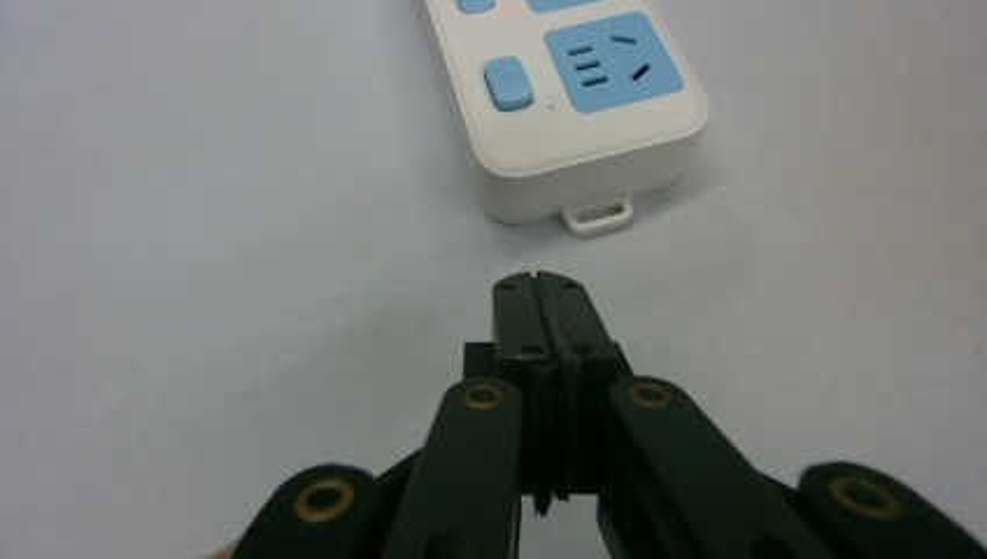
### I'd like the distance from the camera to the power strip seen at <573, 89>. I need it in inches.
5.9 in

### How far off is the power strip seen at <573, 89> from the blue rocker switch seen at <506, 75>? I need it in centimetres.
2.1 cm

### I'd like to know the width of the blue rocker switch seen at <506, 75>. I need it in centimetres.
1.2 cm

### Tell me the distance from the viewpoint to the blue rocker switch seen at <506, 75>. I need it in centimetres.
15.1 cm

